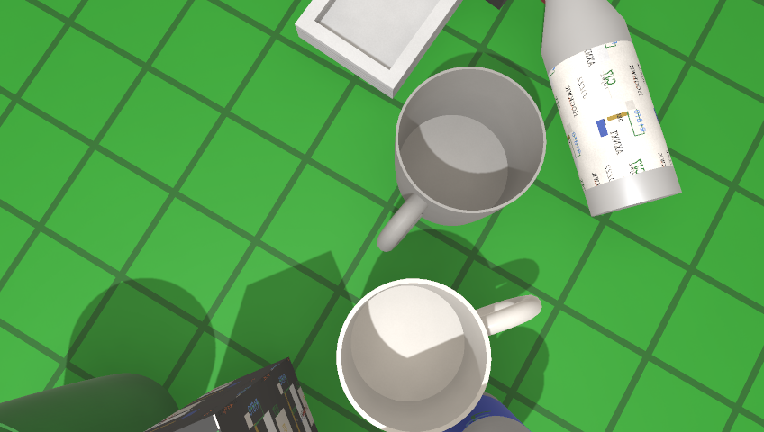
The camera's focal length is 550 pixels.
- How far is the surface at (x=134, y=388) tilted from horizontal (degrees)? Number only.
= 87
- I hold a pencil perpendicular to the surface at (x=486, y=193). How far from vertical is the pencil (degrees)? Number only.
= 0
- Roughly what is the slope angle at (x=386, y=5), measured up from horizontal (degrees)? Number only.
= 0
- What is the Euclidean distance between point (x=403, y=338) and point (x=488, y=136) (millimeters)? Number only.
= 130
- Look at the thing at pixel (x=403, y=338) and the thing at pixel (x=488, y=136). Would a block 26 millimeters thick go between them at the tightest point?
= No
